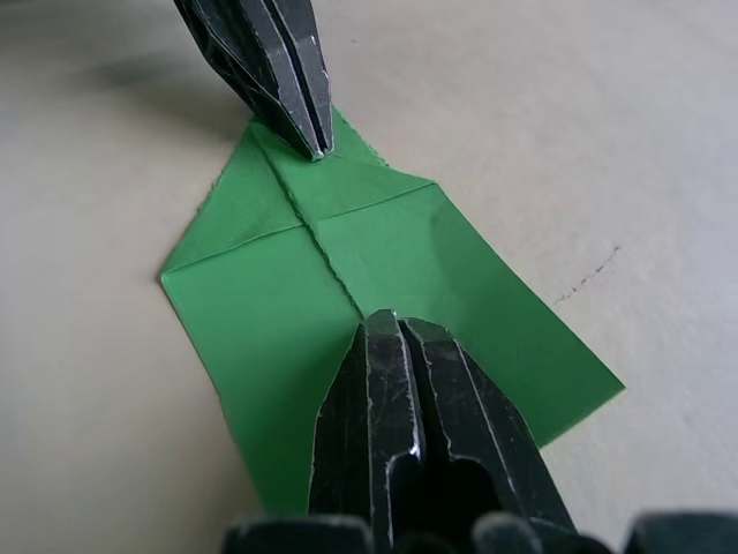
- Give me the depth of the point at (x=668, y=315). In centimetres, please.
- 10.7cm
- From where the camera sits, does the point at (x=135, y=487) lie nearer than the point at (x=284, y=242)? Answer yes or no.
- Yes
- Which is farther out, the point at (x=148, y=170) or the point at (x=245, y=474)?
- The point at (x=148, y=170)
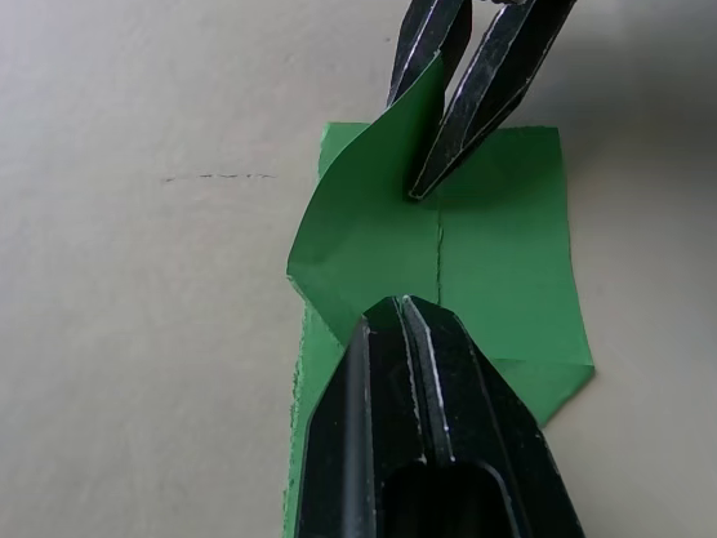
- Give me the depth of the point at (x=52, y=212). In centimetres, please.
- 13.4cm
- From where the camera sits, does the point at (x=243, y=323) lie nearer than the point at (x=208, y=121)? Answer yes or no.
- Yes
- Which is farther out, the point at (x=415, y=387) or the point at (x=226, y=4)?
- The point at (x=226, y=4)
